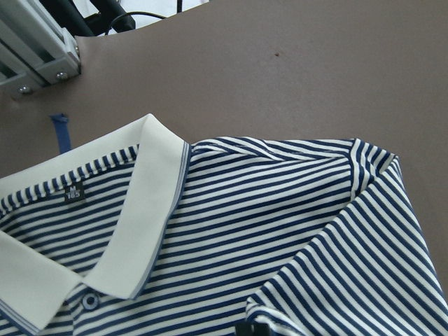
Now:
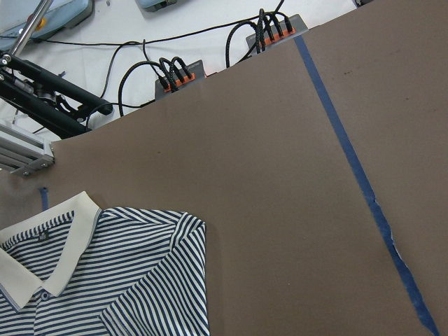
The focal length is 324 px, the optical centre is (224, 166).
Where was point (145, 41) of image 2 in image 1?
out of view
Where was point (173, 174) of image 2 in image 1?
[313, 85]
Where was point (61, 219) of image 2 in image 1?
[109, 162]
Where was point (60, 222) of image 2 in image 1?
[108, 168]
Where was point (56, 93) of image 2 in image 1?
out of view
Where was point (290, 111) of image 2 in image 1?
out of view
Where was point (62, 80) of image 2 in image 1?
out of view
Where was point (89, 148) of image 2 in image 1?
[144, 51]
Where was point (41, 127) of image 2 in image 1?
hidden
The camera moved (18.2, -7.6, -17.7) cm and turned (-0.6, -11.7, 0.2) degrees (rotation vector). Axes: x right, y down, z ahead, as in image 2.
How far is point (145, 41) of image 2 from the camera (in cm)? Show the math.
Match in image 1: out of view, so can't triangulate
Depth by eye ~ 64.2 cm
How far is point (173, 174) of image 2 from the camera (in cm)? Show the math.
Match in image 1: (313, 85)
Lens distortion: small
Without the rotation = (313, 85) rotated by (0.6, 11.7, -0.2) degrees = (390, 74)
Disparity in x = 390 - 173 = 217 px
Pixels from centre = 390 - 224 = 166 px
Depth = (focal length * move right - pixels from centre * move ahead) / disparity = (324 * 18.2 - 166 * (-17.7)) / 217 = (5896.8 - (-2938.2)) / 217 = 8835 / 217 = 40.7 cm
